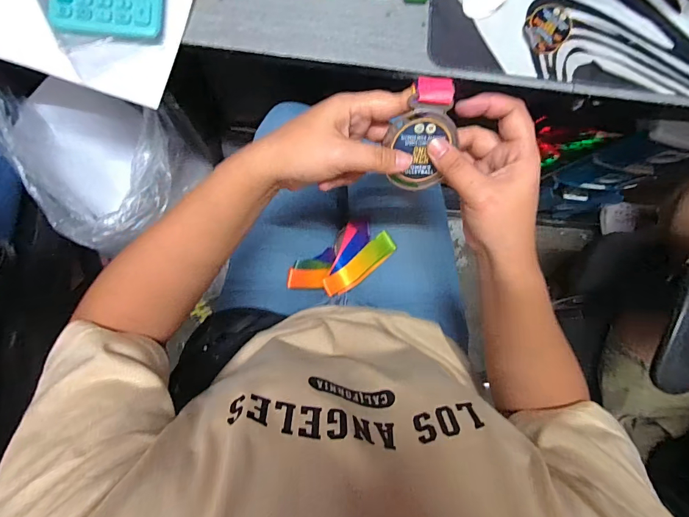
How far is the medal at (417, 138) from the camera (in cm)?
29.4
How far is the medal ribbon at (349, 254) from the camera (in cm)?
52.1
